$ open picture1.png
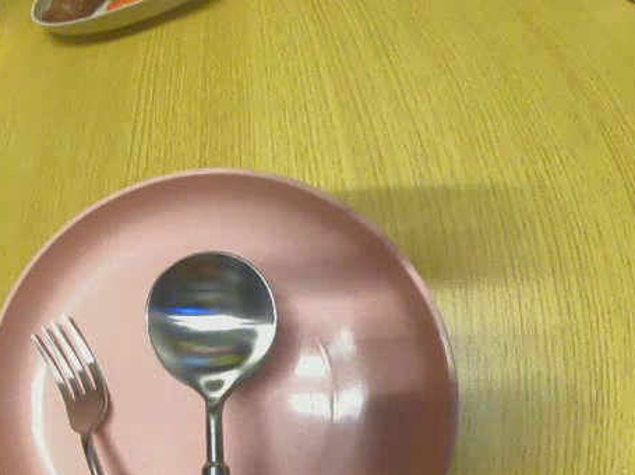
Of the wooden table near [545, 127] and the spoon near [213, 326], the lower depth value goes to the spoon.
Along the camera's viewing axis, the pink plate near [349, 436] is six inches out.
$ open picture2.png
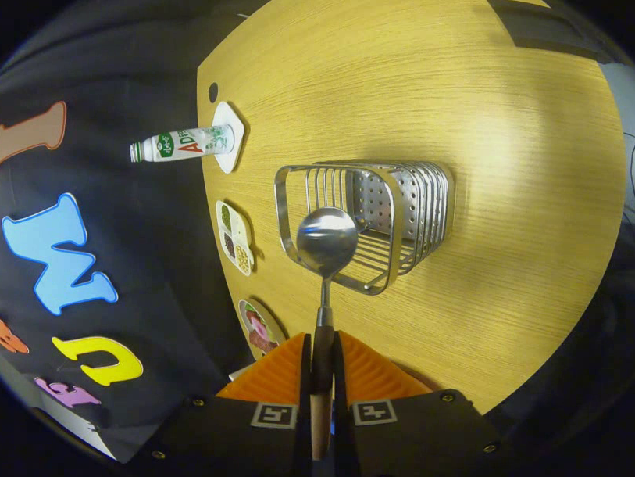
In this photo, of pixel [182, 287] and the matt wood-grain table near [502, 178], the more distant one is pixel [182, 287].
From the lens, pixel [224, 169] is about twenty inches away.
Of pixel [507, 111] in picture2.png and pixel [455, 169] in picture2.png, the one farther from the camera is pixel [455, 169] in picture2.png.
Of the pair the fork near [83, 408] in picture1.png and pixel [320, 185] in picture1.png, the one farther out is pixel [320, 185] in picture1.png.
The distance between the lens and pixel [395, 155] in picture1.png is eight inches.
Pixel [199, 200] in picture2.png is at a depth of twenty-seven inches.
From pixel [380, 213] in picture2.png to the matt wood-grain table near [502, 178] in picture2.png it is five inches.
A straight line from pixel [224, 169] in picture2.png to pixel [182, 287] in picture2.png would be eighteen inches long.
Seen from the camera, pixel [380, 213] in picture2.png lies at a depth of nine inches.
